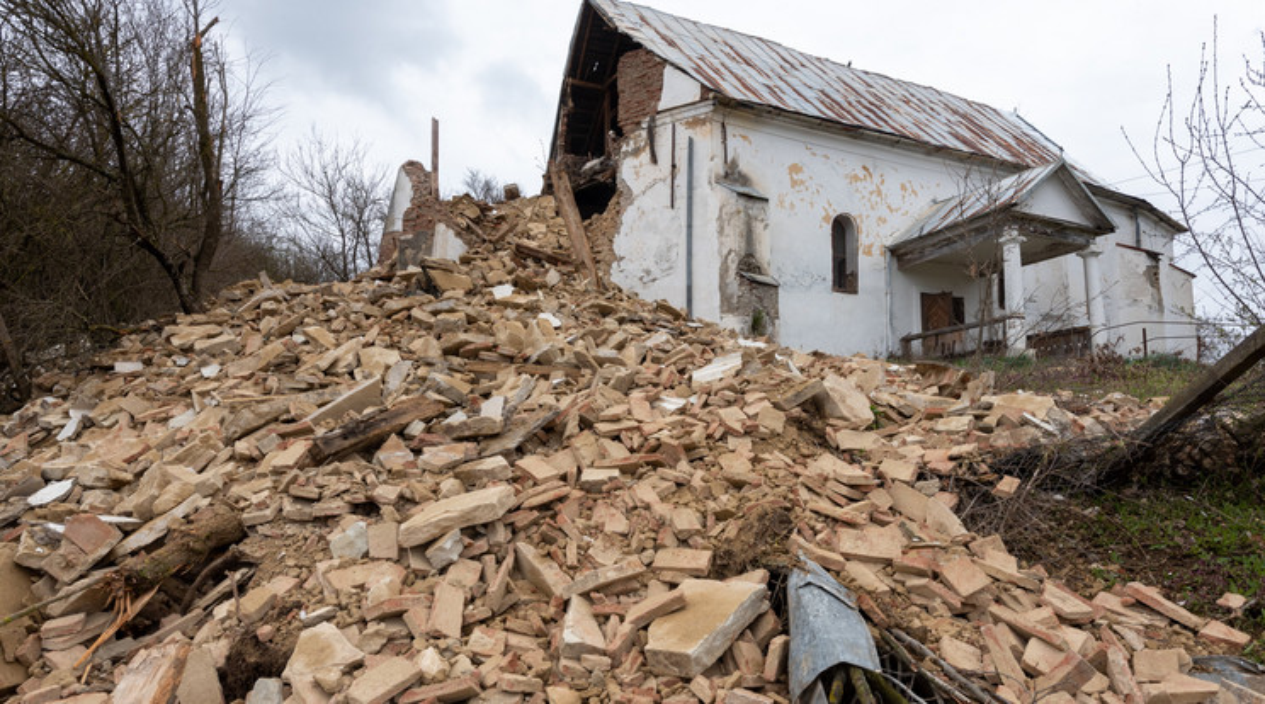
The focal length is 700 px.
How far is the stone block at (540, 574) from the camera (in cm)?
338.9
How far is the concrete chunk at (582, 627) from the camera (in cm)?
297.1
